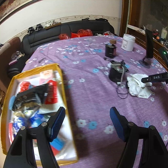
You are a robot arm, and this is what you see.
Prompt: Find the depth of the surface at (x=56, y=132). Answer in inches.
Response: 2.9 inches.

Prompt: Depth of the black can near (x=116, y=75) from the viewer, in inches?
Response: 9.8 inches.

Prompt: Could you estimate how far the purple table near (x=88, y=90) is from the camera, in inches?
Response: 10.0 inches.

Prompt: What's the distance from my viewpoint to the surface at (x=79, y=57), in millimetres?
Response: 390 millimetres.

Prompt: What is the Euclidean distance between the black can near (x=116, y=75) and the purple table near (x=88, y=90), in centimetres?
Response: 10.8 centimetres.

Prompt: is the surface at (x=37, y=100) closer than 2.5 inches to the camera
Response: No.

